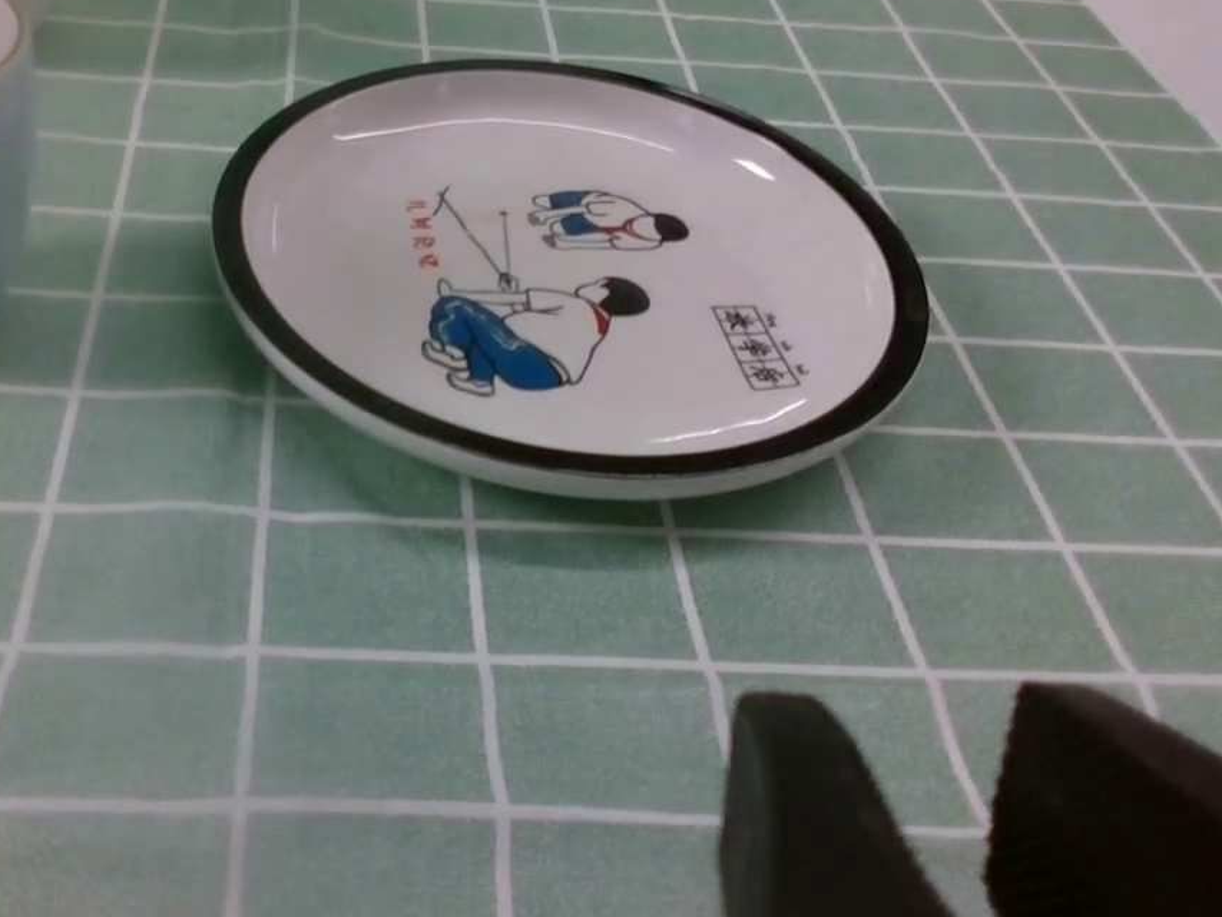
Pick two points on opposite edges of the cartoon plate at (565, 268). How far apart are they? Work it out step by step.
Physical size: about 18.8 cm
Edges: (213, 230), (926, 332)
Size in pixels = sqrt((926 - 213)^2 + (332 - 230)^2) = 720 px
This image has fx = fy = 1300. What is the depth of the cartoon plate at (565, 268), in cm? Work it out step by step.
Distance = focal length * physical size / size in pixels = 1300 * 18.8 / 720 = 33.9 cm
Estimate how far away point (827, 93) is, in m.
0.48
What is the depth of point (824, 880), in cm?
8.1
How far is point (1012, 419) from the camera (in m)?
0.35
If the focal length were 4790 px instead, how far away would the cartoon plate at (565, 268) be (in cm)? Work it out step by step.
Distance = focal length * physical size / size in pixels = 4790 * 18.8 / 720 = 125.1 cm
